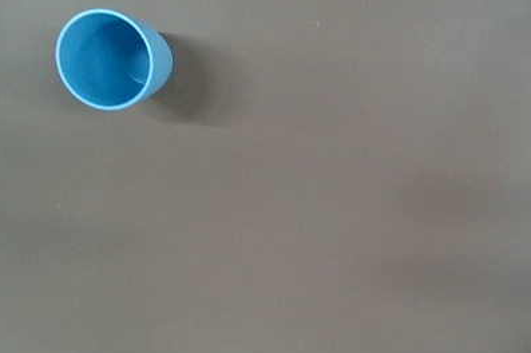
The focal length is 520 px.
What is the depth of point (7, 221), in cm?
56.3
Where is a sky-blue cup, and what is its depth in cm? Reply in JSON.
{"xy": [113, 60], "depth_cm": 49.1}
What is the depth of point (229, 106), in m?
0.529
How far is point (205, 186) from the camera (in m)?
0.552
